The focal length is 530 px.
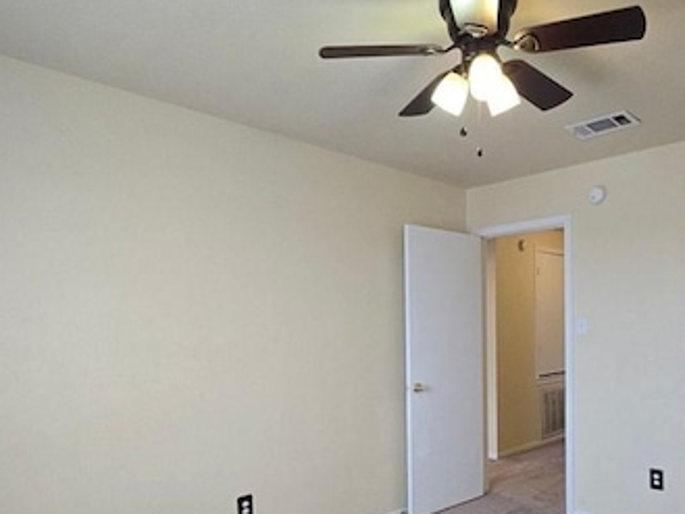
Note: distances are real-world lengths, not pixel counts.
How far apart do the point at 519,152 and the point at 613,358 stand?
1440mm

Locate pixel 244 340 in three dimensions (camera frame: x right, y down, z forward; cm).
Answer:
(-49, 47, 298)

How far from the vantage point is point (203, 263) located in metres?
2.90

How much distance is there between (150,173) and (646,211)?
9.02ft

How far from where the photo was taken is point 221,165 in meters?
3.04

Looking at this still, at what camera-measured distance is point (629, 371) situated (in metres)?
3.03

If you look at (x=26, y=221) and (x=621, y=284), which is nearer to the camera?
(x=26, y=221)

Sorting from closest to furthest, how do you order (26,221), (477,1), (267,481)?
(477,1)
(26,221)
(267,481)

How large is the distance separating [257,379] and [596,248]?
2.26 m

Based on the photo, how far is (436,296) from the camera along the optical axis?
3708mm

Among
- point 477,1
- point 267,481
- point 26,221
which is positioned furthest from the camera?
point 267,481

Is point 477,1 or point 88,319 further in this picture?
point 88,319

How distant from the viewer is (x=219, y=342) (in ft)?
9.53

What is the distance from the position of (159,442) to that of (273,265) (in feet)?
3.56

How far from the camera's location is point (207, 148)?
9.84 feet

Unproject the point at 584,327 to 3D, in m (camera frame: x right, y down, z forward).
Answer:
(1.62, 0.47, 3.30)

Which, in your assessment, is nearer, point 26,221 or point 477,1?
point 477,1

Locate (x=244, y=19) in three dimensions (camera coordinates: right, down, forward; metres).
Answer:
(-0.30, -0.80, 2.11)

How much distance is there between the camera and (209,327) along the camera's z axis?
2879 millimetres

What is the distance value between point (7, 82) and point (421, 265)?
2270mm

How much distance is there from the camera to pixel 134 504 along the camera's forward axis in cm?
255

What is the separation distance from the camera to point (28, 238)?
97.7 inches

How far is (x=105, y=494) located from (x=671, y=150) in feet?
11.4
